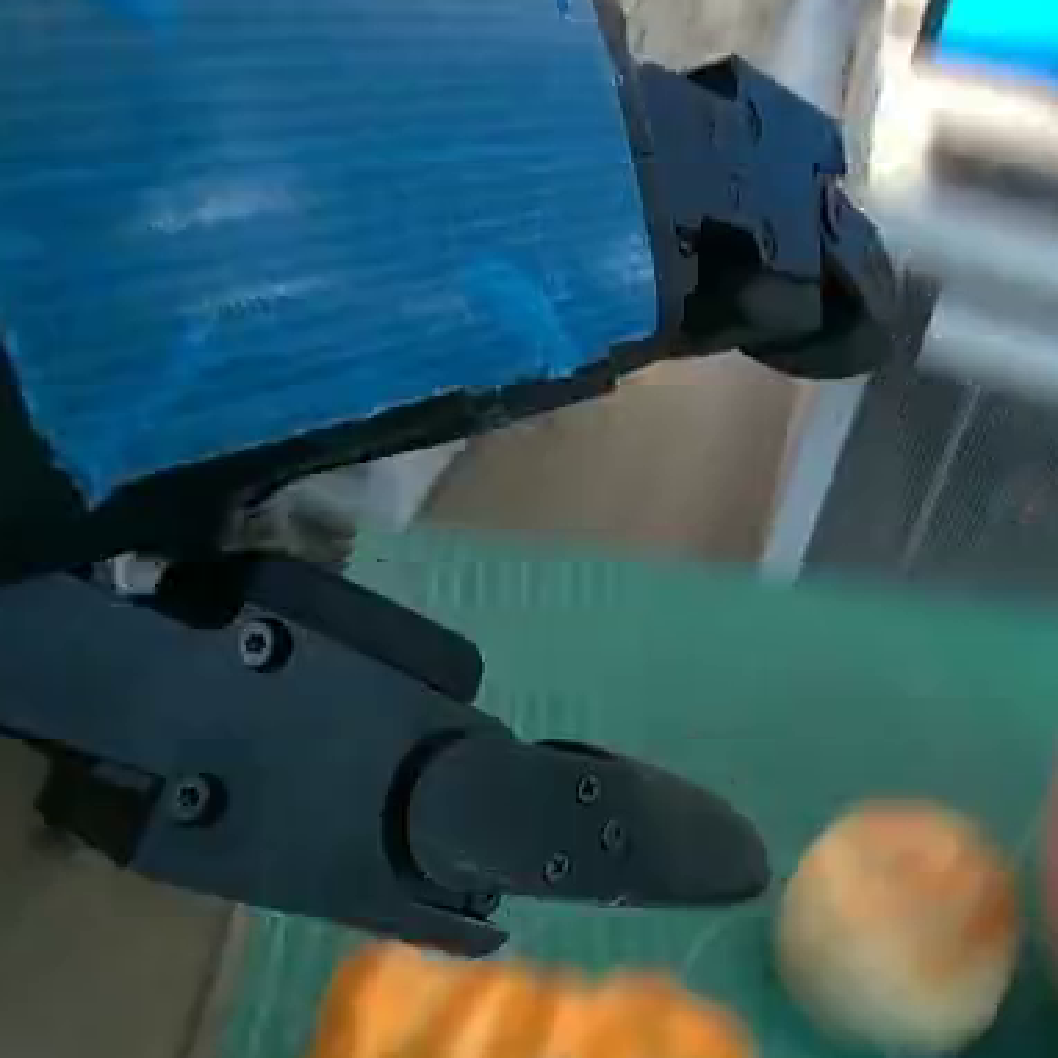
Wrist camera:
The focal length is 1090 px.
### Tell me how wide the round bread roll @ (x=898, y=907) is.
78 millimeters

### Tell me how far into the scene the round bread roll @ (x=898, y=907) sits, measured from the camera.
331 millimeters

